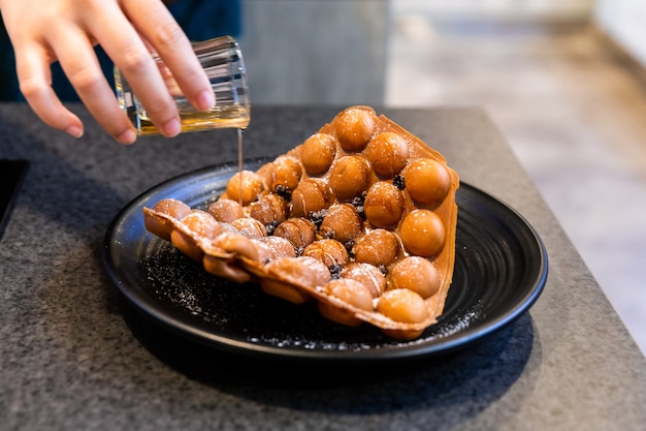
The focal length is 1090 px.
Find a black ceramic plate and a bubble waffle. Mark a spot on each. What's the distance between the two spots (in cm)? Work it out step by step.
Black ceramic plate: at (301, 331), depth ~ 60.5 cm
Bubble waffle: at (335, 224), depth ~ 68.7 cm
Offset across the image ~ 6.2 cm
Depth offset = 68.7 - 60.5 = 8.2 cm
Distance = sqrt(offset across the image**2 + depth offset**2) = sqrt(6.2**2 + 8.2**2) = 10.3 cm
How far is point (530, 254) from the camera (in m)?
0.66
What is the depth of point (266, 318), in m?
0.62
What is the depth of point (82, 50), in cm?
61.0
